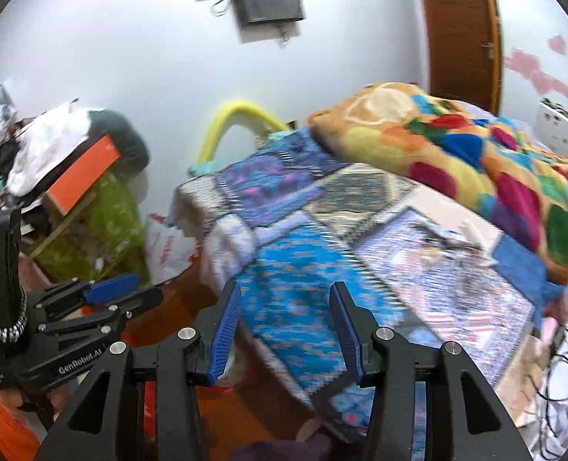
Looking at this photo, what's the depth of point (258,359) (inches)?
Close to 28.1 inches.
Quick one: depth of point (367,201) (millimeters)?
The camera is 465 millimeters from point (367,201).
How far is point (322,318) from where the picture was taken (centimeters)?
It's roughly 35.1 centimeters from the lens.
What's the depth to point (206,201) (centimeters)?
The camera is 51.6 centimeters from point (206,201).
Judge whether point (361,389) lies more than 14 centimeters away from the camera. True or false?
true
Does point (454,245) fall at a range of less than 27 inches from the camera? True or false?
true
